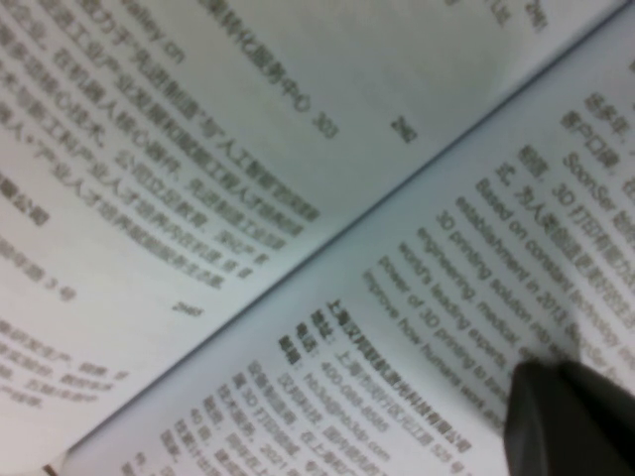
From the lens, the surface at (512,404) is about 116 millimeters away.
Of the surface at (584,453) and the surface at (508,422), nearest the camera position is the surface at (584,453).
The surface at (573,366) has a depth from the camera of 115 millimeters.
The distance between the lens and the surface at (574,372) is 111 millimeters.
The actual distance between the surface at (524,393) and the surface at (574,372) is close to 11 millimeters.
